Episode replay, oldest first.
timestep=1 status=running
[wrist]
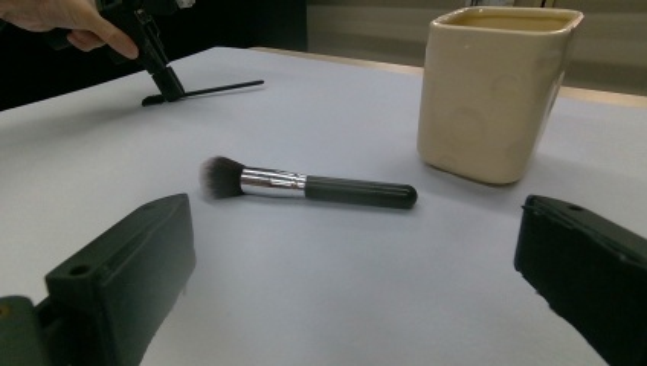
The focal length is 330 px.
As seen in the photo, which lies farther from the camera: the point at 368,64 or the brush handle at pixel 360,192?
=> The point at 368,64.
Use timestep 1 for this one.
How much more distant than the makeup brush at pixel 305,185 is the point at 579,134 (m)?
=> 0.057 m.
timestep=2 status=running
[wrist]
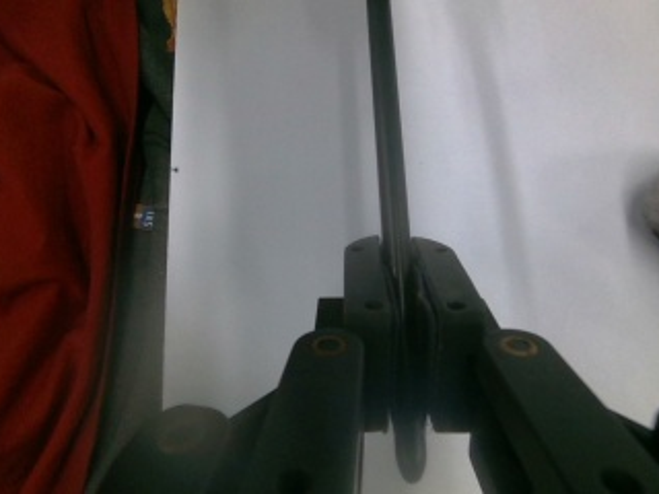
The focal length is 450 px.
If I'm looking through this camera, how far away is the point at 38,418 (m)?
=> 0.229 m.
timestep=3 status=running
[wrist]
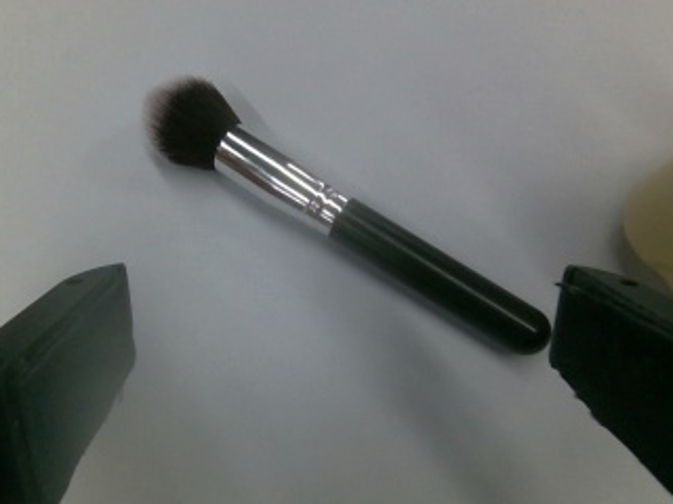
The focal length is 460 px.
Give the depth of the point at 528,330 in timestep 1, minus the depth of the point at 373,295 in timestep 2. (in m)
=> 0.077 m.
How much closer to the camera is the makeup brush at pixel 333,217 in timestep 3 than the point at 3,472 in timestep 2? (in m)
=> 0.073 m.
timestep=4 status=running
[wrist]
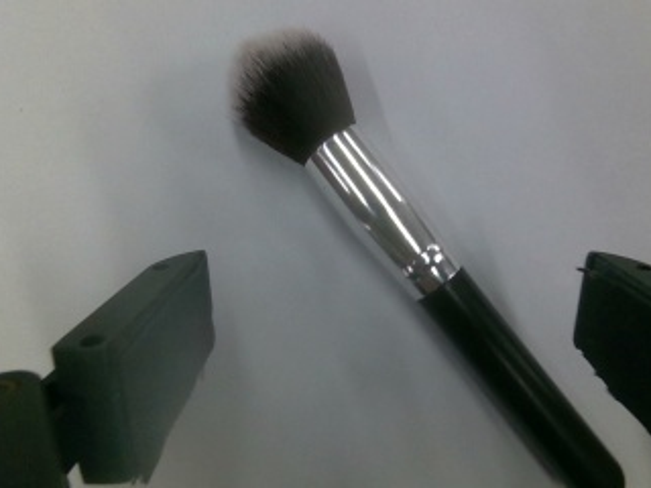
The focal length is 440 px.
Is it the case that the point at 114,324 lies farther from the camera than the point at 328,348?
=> No.
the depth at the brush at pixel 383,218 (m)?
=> 0.121 m.
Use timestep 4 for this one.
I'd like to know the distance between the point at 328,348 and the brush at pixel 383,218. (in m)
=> 0.045 m.
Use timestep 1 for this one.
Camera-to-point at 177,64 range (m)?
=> 0.591 m.
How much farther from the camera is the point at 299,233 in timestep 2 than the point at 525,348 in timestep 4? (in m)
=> 0.036 m.
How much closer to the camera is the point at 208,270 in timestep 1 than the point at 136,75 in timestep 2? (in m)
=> 0.046 m.
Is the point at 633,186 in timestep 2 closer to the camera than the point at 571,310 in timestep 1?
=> No.
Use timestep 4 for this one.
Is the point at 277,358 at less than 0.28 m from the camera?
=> Yes.
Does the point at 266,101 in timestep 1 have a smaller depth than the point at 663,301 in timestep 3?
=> No.
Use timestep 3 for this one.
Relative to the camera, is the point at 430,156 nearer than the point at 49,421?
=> No.
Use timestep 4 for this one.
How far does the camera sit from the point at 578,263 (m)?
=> 0.132 m.
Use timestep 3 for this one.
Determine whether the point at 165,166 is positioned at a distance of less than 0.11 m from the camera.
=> No.
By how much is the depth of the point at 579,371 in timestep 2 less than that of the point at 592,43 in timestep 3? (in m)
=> 0.061 m.
